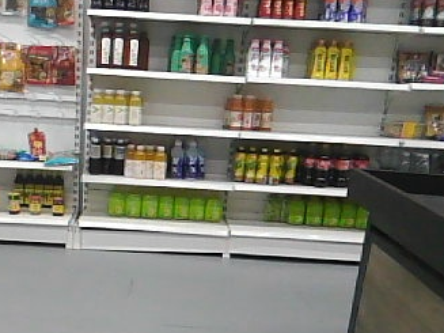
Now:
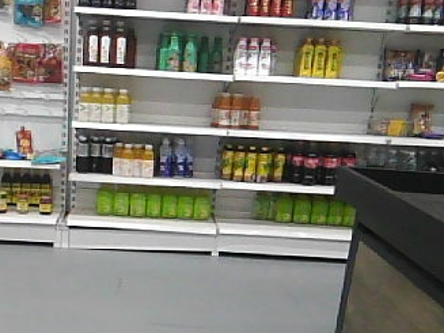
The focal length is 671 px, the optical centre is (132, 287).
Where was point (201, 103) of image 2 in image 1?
[213, 105]
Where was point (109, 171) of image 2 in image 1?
[121, 173]
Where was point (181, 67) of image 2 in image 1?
[193, 69]
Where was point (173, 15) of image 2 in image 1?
[185, 17]
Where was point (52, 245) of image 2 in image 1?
[64, 246]
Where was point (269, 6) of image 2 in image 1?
[282, 8]
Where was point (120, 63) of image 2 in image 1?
[133, 65]
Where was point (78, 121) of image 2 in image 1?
[90, 123]
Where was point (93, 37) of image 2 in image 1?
[105, 39]
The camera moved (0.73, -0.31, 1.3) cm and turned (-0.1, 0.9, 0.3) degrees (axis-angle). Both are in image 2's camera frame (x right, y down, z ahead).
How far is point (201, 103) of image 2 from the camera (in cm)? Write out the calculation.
In image 1: (213, 105)
Lens distortion: small
Corrected for the turn = (213, 105) rotated by (0.1, -0.9, -0.3) degrees = (201, 104)
Shift in y = 104 - 103 = 1 px, too small to triangulate
Depth by eye ≈ 406.4 cm
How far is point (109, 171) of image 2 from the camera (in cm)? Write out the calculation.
In image 1: (121, 173)
Lens distortion: small
Corrected for the turn = (121, 173) rotated by (0.1, -0.9, -0.3) degrees = (110, 172)
Shift in x = 110 - 109 = 1 px, too small to triangulate
Depth by eye ≈ 397.5 cm
